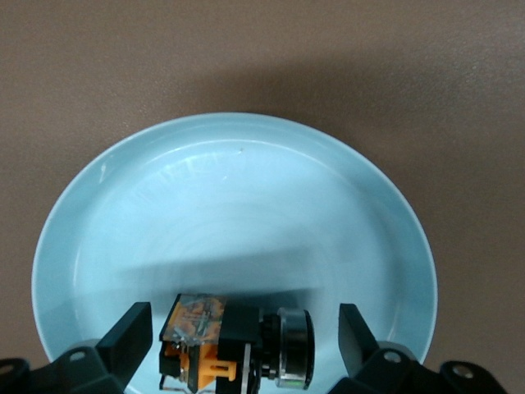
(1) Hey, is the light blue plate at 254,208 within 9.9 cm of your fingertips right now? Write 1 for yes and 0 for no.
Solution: 1
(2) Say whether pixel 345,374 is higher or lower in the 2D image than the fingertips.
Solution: lower
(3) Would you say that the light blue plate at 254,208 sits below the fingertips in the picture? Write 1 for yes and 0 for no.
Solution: 0
